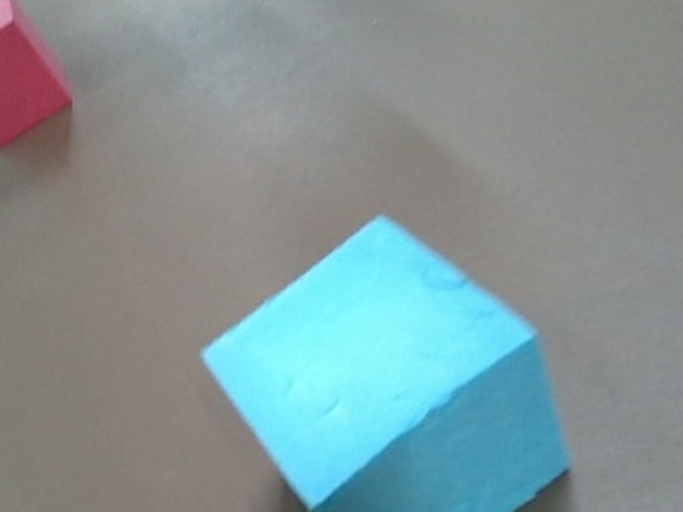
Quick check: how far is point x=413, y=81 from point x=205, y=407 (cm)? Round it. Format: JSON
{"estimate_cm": 17}
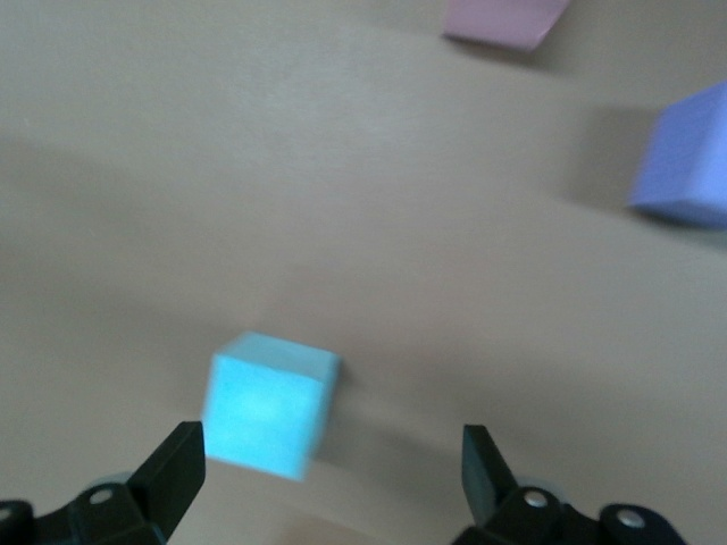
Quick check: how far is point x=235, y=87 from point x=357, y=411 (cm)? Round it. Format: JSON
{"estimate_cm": 23}
